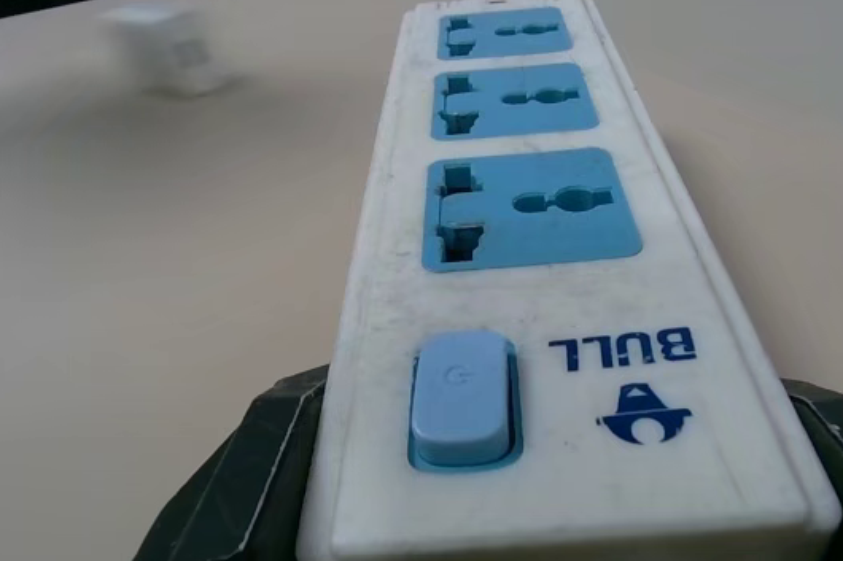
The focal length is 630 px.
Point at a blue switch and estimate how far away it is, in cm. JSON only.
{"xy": [460, 428], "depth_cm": 6.5}
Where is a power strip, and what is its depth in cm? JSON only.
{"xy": [567, 461], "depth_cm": 6.6}
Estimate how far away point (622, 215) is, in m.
0.096
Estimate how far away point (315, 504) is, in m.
0.064
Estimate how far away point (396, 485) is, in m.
0.065
